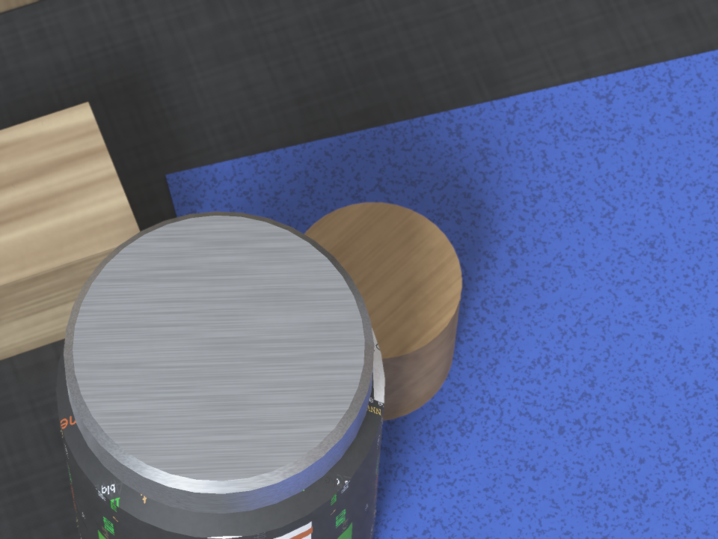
depth reading for the surface at column 158, row 338:
0.62 m.
farther object (the jar near column 221, row 388 | the surface at column 673, row 49):
The surface at column 673, row 49.
depth at the surface at column 181, row 260:
0.62 m.
camera-to-surface at column 307, row 521 distance:
0.62 m.
estimated depth of the surface at column 100, row 420:
0.61 m.
the surface at column 348, row 516 depth:
0.64 m.
depth of the surface at column 54, row 429:
0.71 m.
